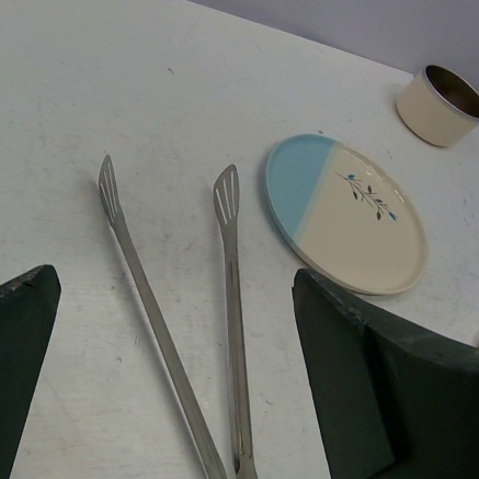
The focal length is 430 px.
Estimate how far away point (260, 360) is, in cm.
34.6
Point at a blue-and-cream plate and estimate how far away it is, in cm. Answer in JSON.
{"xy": [340, 211], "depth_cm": 47.0}
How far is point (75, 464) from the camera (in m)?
0.261
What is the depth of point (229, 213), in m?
0.420
